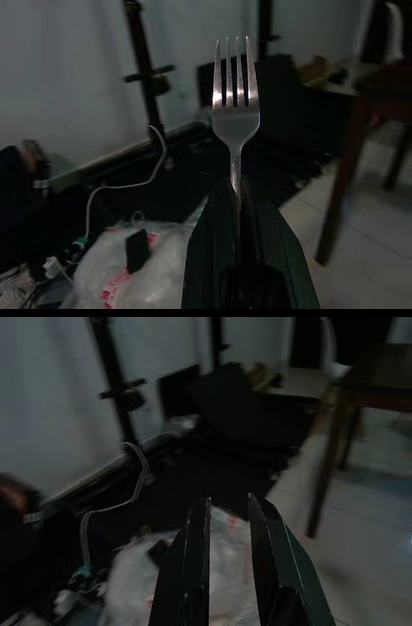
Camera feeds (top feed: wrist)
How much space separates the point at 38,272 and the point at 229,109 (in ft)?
3.821

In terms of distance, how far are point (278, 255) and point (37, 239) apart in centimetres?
118.6

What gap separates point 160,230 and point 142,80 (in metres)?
0.689

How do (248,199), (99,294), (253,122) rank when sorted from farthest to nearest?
(99,294), (253,122), (248,199)

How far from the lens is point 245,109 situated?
0.401 feet

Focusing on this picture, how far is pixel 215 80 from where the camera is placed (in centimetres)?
13.5

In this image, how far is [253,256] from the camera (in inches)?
2.78

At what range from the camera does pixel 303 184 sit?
1207mm

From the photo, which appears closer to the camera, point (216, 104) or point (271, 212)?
point (271, 212)

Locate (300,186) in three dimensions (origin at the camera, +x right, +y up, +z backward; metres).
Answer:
(0.427, -0.152, -1.187)

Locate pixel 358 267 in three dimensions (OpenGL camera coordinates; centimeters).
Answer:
(52.9, -39.7, -90.6)

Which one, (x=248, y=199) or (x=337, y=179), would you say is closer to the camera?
(x=248, y=199)

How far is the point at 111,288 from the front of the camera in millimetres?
702

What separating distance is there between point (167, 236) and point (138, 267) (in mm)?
119

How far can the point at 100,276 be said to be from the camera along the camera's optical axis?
0.746 m

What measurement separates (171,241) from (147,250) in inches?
3.48

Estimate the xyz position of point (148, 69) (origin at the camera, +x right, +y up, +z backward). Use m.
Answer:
(-0.269, 0.384, -1.182)

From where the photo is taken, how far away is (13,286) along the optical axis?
968 mm

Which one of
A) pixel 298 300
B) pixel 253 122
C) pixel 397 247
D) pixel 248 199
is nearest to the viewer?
pixel 298 300

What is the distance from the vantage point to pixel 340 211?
0.826 m

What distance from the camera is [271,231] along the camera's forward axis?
0.247ft

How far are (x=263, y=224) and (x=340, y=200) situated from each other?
83.7 centimetres

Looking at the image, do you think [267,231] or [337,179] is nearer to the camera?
[267,231]
